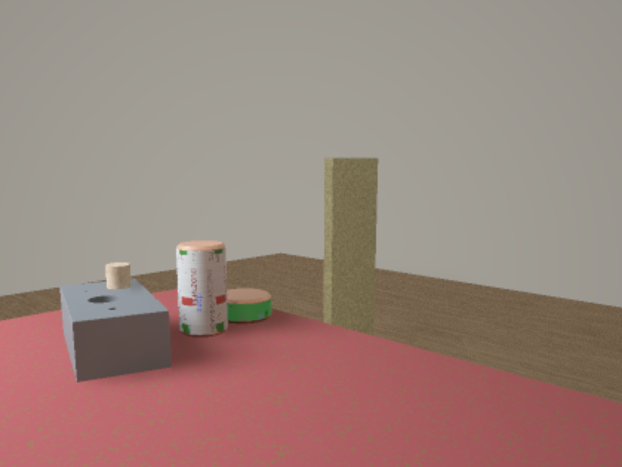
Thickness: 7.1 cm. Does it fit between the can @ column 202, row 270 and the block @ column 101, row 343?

no

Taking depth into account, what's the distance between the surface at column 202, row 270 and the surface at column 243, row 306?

10.2 cm

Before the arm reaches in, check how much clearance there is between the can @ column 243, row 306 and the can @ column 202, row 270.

1.2 cm

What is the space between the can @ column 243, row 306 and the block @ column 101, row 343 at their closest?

10.9 cm

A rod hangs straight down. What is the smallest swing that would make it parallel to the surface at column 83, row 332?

0°

